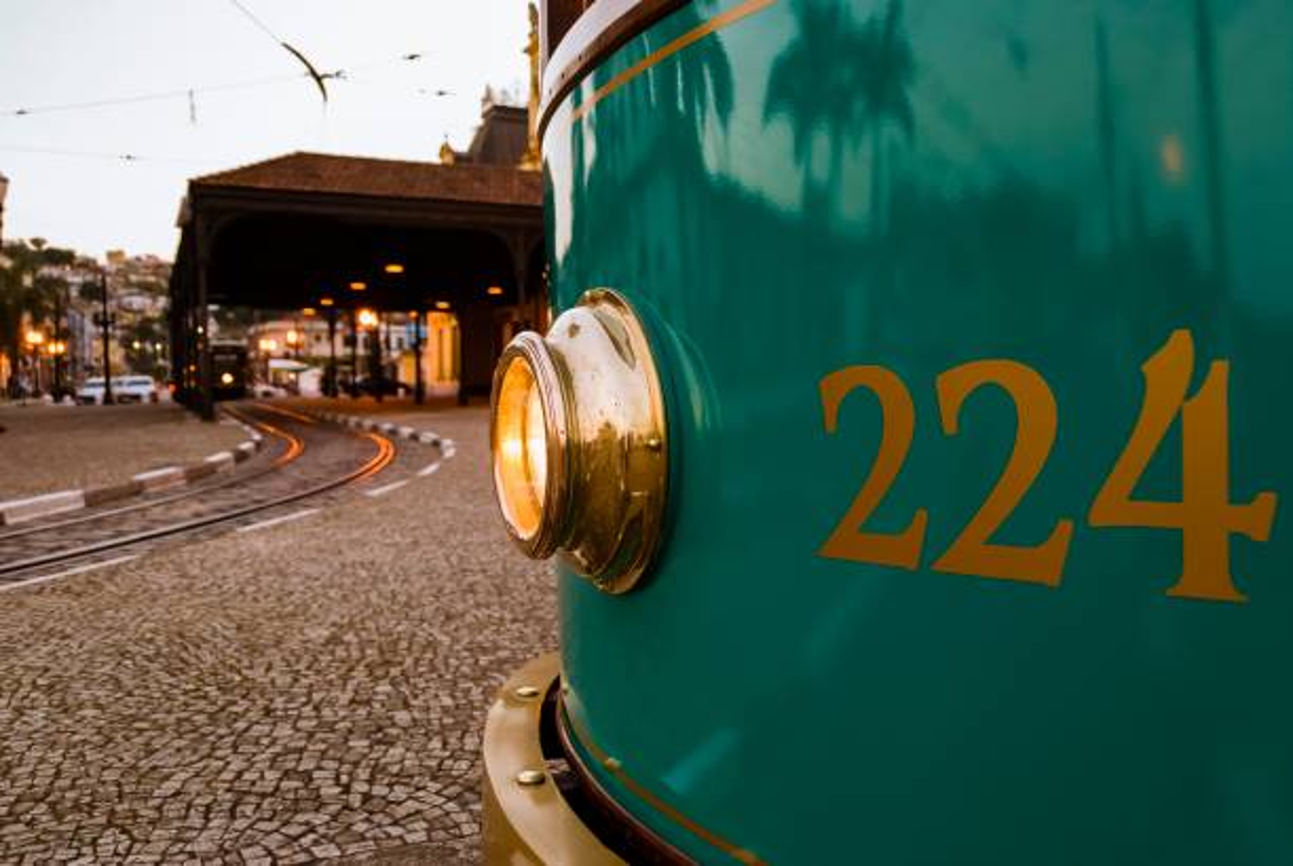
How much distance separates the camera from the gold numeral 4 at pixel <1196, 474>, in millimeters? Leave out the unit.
969
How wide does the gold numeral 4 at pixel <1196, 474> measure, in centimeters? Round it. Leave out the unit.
14
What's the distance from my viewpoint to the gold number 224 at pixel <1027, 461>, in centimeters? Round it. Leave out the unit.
105
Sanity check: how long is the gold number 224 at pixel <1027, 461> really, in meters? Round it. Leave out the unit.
0.37
